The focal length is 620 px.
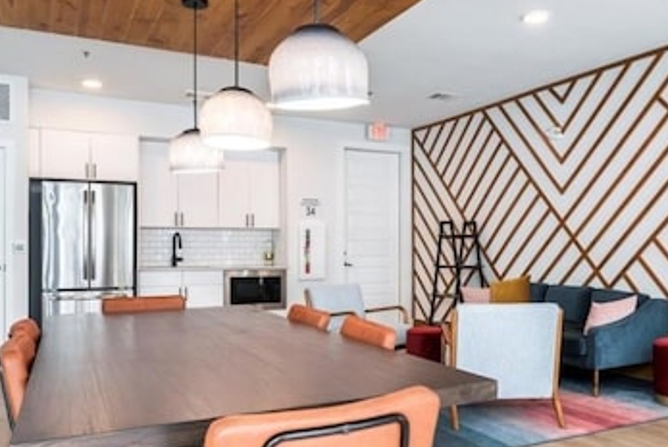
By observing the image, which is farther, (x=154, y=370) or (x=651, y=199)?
(x=651, y=199)

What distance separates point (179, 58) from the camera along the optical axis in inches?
193

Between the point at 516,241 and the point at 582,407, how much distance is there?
2.36 metres

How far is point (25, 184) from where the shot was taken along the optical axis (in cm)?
570

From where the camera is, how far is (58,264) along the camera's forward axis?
5.70m

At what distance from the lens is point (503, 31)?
413 centimetres

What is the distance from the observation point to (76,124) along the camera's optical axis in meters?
6.14

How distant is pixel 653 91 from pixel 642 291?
1558mm

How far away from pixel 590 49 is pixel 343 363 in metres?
3.66

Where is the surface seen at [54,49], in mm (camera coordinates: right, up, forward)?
(-2015, 1274, 4759)

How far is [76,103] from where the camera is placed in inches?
242

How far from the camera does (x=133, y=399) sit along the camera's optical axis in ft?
4.94

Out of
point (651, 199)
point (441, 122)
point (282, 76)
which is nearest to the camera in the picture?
point (282, 76)

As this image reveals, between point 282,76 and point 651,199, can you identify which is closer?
point 282,76

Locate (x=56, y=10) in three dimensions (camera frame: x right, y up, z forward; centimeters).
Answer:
(-153, 119, 364)

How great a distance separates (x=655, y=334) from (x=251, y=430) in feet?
13.6

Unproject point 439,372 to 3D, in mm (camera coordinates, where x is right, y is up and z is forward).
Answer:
(297, -413, 1704)

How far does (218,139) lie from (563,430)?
251 centimetres

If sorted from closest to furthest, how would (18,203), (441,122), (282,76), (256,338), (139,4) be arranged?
(282,76) → (256,338) → (139,4) → (18,203) → (441,122)

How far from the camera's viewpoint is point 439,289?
7.24 meters

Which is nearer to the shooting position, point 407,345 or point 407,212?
point 407,345

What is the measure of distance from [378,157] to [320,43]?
595 centimetres

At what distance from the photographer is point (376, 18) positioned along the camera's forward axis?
11.7 feet
